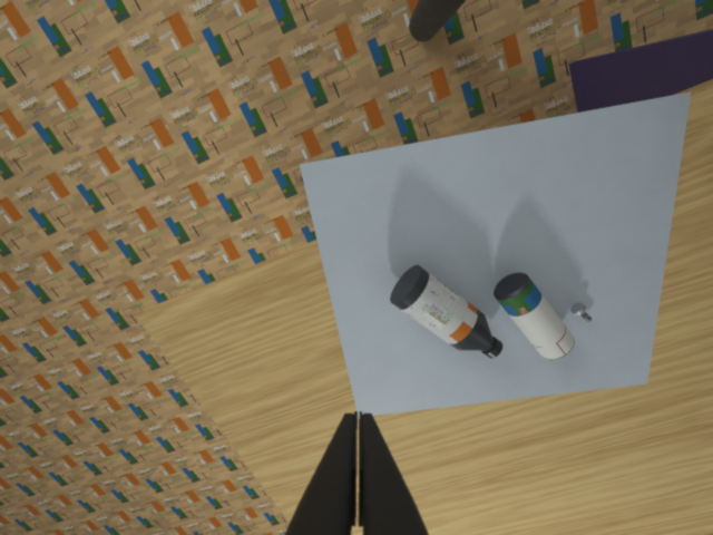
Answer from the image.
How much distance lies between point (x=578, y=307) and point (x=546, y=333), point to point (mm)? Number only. 76
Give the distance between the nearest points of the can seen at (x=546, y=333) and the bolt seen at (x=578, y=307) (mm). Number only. 22
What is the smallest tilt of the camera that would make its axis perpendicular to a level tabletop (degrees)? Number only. 23
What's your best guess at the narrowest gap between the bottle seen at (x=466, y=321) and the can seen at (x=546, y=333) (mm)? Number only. 26
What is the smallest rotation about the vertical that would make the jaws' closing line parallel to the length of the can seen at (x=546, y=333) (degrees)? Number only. 49
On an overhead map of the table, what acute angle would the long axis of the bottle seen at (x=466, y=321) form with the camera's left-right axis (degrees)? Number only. 37
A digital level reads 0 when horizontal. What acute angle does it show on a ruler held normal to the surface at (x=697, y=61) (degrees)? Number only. 0
